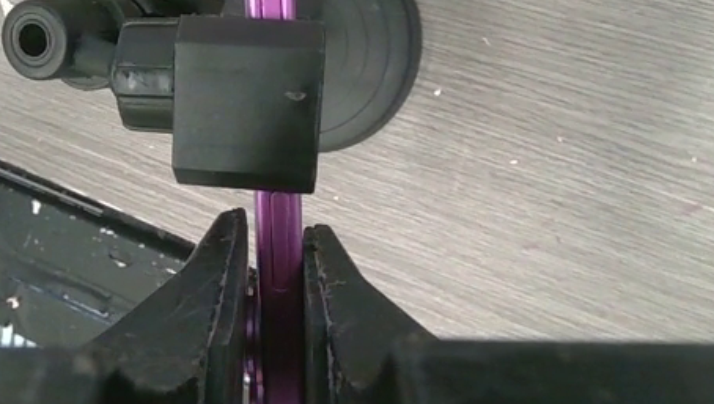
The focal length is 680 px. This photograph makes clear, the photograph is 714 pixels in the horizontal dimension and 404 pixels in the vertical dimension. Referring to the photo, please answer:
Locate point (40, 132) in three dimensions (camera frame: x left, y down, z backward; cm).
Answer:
(20.0, -4.3, -41.0)

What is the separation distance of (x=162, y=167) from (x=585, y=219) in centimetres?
23.1

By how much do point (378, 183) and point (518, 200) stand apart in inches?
2.75

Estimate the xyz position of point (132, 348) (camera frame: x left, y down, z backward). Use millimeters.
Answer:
(26, 17, -78)

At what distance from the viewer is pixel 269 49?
0.100 metres

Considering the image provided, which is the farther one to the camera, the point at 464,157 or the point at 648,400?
the point at 464,157

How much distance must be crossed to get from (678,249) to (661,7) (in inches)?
4.30

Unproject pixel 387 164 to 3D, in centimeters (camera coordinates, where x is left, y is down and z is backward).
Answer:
(-1.5, -2.0, -35.3)

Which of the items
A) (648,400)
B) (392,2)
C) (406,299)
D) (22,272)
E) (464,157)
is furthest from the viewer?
(22,272)

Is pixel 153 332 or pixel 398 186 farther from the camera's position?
pixel 398 186

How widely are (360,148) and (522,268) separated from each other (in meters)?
0.100

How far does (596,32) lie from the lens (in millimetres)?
310

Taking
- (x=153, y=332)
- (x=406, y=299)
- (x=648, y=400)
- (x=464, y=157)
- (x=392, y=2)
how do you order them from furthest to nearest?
(x=406, y=299) > (x=464, y=157) > (x=392, y=2) > (x=153, y=332) > (x=648, y=400)

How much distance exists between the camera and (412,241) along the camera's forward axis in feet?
1.182

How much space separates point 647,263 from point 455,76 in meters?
0.124

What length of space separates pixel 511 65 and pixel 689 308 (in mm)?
139

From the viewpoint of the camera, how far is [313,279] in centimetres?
10.9

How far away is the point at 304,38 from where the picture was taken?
4.00 inches

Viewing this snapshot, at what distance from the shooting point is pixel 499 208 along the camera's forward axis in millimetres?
343

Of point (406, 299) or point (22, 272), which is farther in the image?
point (22, 272)

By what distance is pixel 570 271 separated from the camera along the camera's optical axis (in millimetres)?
342

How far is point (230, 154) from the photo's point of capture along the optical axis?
0.339ft

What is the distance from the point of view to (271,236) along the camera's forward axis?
0.380 feet
